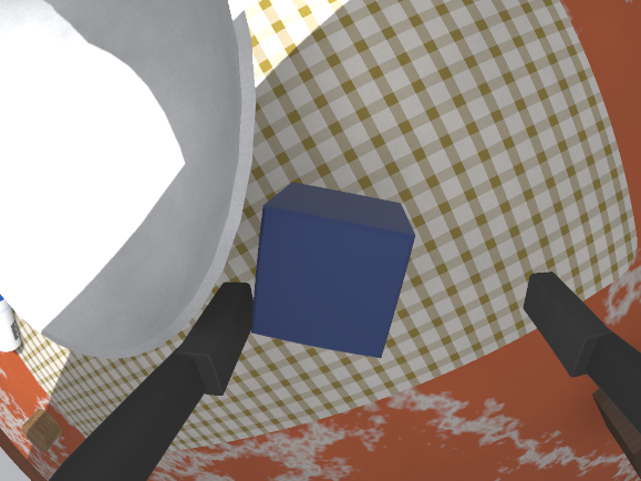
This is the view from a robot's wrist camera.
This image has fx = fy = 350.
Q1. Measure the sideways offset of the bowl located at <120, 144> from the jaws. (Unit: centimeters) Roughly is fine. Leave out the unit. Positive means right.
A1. -10

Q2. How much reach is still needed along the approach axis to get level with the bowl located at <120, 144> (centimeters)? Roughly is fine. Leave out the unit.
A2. 2

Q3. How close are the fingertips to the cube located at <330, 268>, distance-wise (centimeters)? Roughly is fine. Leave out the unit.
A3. 3

